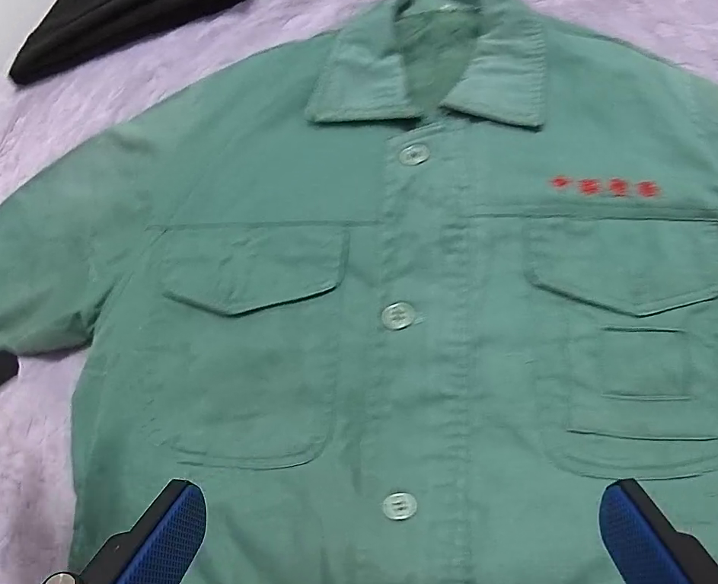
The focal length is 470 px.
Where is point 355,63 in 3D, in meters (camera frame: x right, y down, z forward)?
(-0.006, -0.182, 0.341)

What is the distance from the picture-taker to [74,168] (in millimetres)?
403

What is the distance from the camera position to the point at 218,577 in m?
0.23

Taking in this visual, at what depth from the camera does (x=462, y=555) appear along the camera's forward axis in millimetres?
208

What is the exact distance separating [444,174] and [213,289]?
0.17 m

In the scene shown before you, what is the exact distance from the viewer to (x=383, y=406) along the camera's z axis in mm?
259

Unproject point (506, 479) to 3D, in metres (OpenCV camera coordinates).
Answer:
(0.078, 0.099, 0.226)

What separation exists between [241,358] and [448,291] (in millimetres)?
135

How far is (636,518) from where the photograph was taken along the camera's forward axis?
3.11 inches

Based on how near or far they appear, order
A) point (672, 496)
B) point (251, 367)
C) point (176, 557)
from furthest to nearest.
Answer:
point (251, 367)
point (672, 496)
point (176, 557)

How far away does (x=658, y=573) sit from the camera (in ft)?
0.21

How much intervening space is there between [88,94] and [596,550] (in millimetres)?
630

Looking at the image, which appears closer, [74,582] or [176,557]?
[74,582]

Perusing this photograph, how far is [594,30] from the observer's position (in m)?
0.32

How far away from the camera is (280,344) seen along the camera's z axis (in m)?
0.29

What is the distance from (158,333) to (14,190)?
12.93 inches

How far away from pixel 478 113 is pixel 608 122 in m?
0.10

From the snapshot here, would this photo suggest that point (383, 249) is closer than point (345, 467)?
No

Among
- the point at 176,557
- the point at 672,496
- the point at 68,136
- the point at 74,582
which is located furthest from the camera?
the point at 68,136

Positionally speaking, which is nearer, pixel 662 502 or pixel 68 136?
pixel 662 502

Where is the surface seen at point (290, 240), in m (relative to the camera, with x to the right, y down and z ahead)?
(-0.046, -0.035, 0.311)

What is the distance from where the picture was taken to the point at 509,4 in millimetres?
313

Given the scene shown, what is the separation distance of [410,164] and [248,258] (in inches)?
4.98
